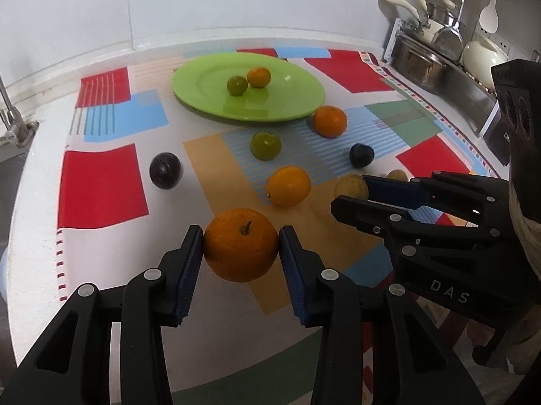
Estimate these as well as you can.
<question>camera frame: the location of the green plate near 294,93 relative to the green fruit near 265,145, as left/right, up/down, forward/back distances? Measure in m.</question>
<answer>Right by 0.055 m, then up by 0.090 m, then forward by 0.102 m.</answer>
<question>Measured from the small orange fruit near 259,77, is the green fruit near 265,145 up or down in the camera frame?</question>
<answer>Down.</answer>
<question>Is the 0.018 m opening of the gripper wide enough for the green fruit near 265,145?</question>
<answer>Nope.</answer>
